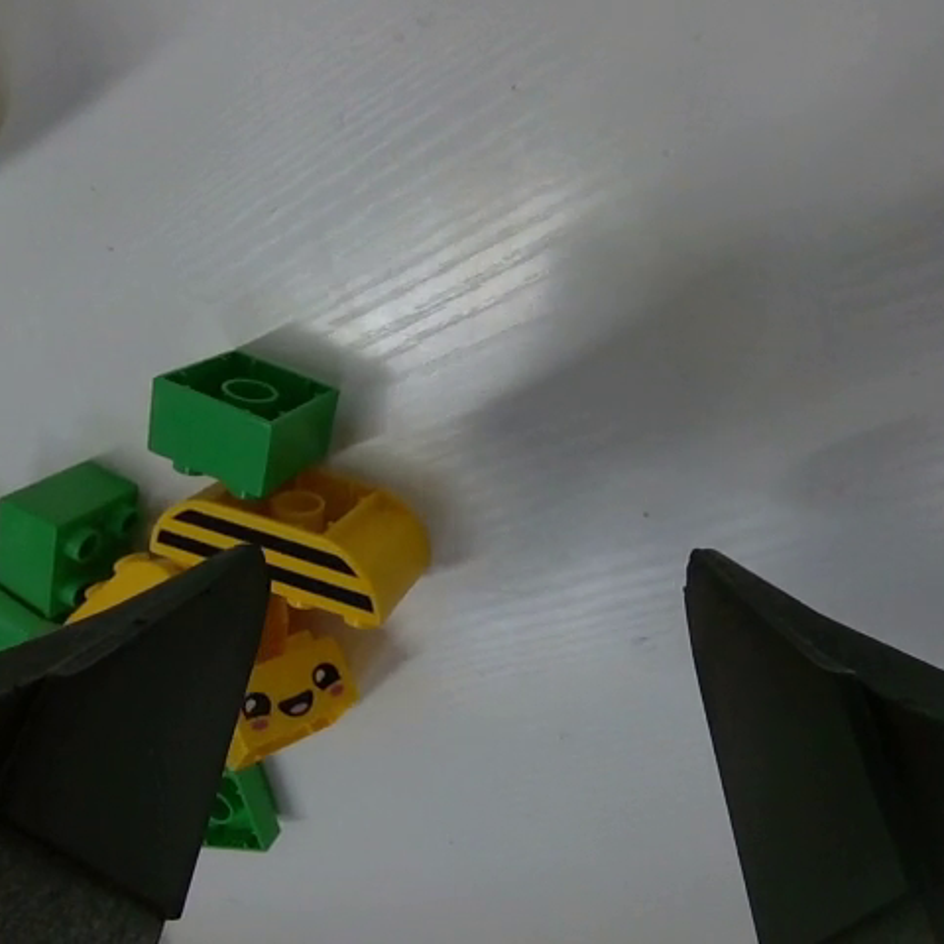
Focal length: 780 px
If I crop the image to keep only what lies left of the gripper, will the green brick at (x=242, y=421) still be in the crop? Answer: yes
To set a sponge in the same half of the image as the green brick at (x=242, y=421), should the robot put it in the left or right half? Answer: left
